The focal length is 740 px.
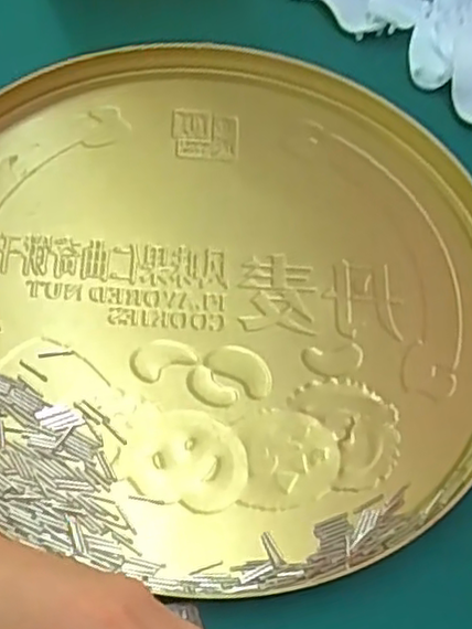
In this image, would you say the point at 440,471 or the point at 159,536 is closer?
the point at 159,536

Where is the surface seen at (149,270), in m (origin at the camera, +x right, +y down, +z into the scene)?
(-0.044, -0.019, 0.376)

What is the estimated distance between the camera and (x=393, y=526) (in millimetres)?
315

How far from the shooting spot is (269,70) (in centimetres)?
45.6

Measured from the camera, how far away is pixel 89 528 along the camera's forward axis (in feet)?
0.978

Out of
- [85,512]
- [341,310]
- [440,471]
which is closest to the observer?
[85,512]

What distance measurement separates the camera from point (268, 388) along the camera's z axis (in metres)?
0.347

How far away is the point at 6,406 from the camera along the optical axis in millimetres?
322

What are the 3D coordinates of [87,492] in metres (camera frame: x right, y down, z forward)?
(-0.064, 0.076, 0.307)

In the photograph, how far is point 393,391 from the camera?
0.357 meters

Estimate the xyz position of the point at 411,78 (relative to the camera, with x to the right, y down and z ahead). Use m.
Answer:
(0.101, -0.132, 0.493)

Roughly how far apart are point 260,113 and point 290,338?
0.476ft

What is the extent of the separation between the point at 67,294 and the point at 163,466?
3.94 inches

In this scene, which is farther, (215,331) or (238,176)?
(238,176)

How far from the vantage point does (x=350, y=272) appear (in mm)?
391

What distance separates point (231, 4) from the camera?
0.572 metres

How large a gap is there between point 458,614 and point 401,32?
358 millimetres

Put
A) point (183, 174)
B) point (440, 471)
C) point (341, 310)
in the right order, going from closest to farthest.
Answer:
point (440, 471)
point (341, 310)
point (183, 174)

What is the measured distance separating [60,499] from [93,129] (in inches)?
8.21

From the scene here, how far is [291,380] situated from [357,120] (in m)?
0.168

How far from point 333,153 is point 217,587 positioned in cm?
25.3

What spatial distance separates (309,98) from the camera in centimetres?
45.2

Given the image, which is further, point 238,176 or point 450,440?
point 238,176
